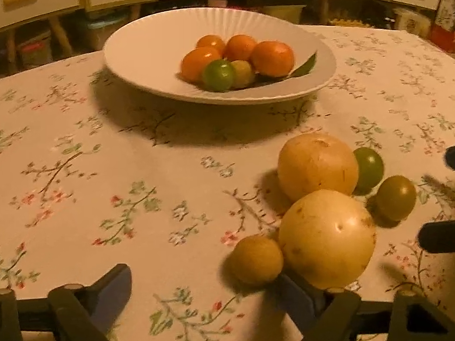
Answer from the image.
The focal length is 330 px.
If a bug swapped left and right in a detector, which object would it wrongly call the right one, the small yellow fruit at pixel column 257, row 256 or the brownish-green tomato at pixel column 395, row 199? The small yellow fruit.
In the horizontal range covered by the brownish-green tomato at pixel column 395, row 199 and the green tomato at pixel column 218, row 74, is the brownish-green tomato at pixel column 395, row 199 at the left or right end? Right.
